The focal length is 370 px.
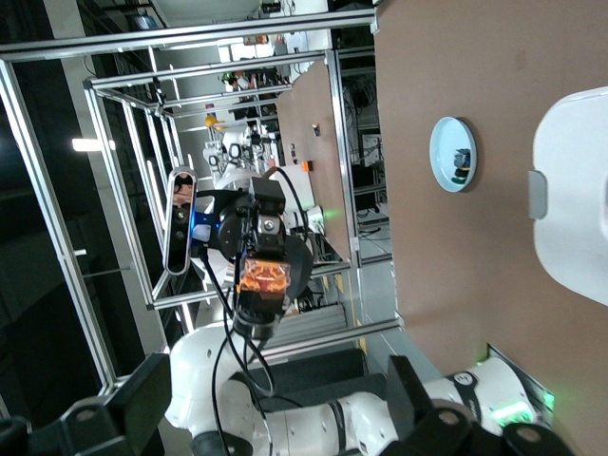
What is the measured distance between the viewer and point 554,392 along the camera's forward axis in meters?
0.725

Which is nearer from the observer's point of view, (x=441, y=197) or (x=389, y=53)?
(x=441, y=197)

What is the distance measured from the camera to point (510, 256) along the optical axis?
2.569 ft

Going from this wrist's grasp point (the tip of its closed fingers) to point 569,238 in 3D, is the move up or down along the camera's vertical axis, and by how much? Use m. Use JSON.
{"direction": "up", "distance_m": 0.048}

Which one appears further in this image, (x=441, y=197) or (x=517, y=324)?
(x=441, y=197)

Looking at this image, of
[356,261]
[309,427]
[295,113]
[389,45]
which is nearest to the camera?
[309,427]

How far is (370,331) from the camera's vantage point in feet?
4.887

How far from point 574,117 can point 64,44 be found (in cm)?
129.7

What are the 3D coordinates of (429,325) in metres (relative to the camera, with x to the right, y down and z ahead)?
(0.418, 0.324, 1.240)

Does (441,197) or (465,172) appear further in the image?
(441,197)

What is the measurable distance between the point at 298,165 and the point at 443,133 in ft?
7.052

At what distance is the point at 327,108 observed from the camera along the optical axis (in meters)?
2.051

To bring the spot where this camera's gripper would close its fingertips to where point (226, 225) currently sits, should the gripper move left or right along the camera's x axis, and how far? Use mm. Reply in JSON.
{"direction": "left", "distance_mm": 77}

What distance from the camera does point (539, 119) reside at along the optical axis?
25.44 inches

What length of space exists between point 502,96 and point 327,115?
145.4 centimetres

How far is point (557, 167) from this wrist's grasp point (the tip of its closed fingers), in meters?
0.446

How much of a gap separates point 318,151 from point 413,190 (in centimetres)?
136.4

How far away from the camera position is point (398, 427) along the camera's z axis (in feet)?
0.422

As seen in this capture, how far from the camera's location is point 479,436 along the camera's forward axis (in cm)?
10.3

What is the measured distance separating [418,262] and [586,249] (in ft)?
2.699

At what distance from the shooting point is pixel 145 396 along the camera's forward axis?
0.414 feet

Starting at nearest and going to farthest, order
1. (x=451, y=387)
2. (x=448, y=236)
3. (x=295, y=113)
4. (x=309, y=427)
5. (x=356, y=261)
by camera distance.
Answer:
1. (x=309, y=427)
2. (x=451, y=387)
3. (x=448, y=236)
4. (x=356, y=261)
5. (x=295, y=113)

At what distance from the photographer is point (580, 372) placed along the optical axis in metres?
0.653

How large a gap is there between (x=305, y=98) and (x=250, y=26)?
1.440 meters

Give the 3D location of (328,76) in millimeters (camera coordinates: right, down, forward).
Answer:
(116, -808, 1936)

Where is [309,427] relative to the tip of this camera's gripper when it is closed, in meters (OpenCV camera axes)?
(0.017, 0.356, 0.602)

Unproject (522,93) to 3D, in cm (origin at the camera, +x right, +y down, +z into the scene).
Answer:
(39.7, -25.1, 67.1)
